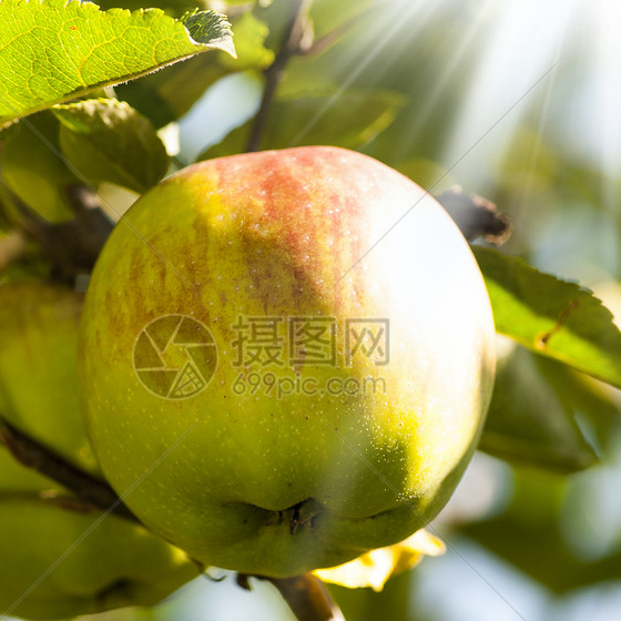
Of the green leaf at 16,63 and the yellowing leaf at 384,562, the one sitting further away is the yellowing leaf.
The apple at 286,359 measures 7.4 cm across.
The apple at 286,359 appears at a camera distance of 27.7 cm.
